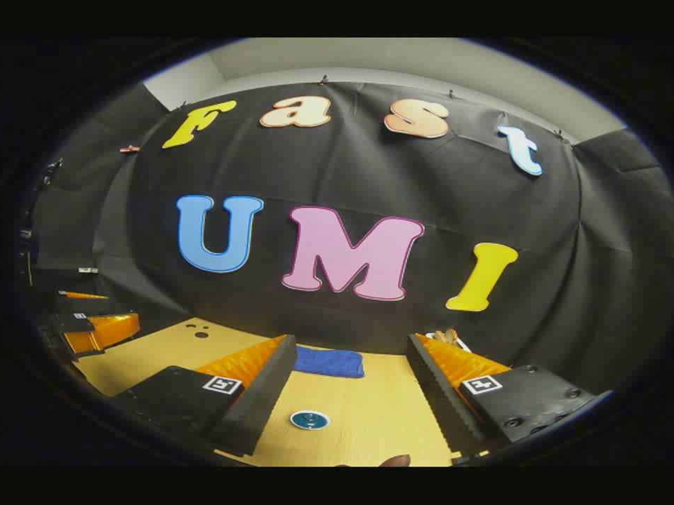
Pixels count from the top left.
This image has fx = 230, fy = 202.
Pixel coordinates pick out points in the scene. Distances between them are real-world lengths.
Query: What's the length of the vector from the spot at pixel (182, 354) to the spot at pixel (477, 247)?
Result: ~41.7 inches
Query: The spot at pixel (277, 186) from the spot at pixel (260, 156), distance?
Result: ~5.7 inches
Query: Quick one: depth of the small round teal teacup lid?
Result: ~15.3 inches
